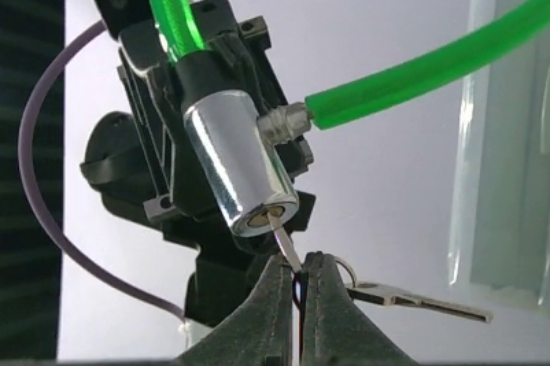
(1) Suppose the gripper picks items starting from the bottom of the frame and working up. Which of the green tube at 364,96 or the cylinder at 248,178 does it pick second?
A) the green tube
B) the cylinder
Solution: A
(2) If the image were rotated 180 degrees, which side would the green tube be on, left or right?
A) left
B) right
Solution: A
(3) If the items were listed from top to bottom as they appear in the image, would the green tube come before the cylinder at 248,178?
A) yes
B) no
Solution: A
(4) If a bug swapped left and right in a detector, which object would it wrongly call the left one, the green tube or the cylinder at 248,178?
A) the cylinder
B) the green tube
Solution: B
